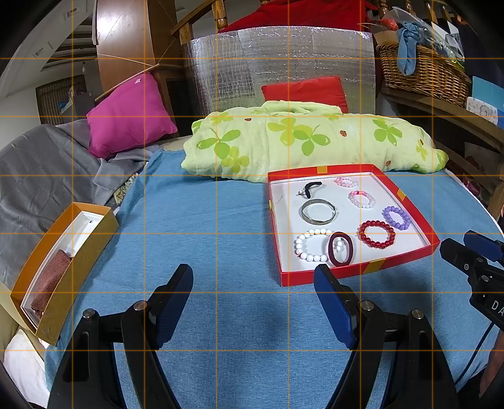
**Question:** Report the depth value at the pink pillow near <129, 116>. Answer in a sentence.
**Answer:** It's roughly 0.575 m from the lens.

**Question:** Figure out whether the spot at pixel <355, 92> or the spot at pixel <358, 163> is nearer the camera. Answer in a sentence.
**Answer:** Pretty sure it's the spot at pixel <358, 163>.

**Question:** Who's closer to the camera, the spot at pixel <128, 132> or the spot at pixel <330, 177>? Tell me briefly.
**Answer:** The spot at pixel <330, 177>.

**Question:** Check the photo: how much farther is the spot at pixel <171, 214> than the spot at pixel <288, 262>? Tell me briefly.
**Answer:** About 0.149 m further away.

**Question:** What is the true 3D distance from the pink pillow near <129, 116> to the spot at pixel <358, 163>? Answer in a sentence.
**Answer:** They're about 0.809 m apart.

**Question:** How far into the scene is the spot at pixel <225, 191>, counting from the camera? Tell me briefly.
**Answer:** Looks like 0.444 m.

